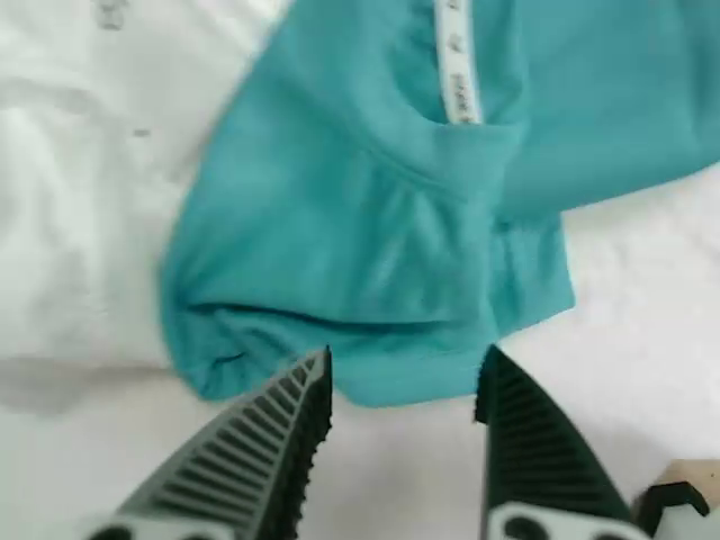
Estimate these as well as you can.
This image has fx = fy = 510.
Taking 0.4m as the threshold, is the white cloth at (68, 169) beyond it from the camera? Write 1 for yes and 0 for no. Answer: 0
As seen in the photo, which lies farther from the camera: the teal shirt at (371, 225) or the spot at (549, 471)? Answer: The teal shirt at (371, 225) sits farther back.
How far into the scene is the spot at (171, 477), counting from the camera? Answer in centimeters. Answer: 8.7cm from the camera.
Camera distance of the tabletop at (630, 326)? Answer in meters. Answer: 0.180m, roughly.
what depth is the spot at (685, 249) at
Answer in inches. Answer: Roughly 6.7in from the viewpoint.
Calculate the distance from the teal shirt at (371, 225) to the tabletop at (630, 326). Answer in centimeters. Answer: Roughly 9.8cm.
